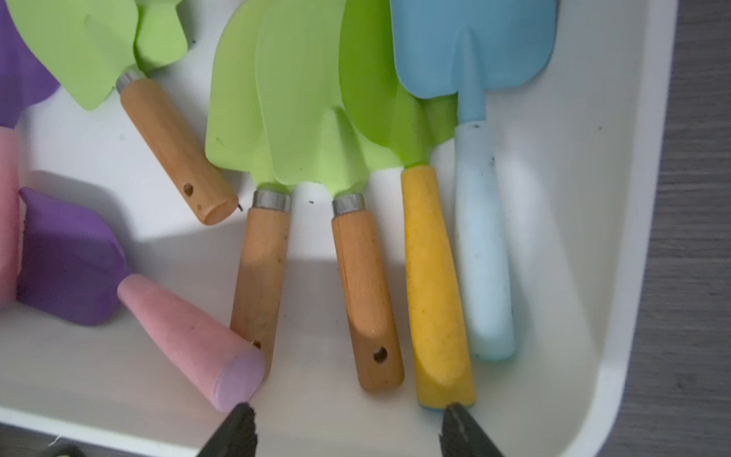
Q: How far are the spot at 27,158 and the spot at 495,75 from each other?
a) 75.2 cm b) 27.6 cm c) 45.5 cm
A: b)
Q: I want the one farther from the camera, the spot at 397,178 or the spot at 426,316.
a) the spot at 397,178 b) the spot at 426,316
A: a)
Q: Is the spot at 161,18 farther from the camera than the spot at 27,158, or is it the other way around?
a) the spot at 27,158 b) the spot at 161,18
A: a)
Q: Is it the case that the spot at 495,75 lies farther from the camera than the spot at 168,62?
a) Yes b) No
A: b)
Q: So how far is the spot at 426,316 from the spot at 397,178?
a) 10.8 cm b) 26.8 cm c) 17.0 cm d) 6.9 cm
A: d)
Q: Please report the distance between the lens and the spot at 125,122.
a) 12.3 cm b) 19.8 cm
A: b)
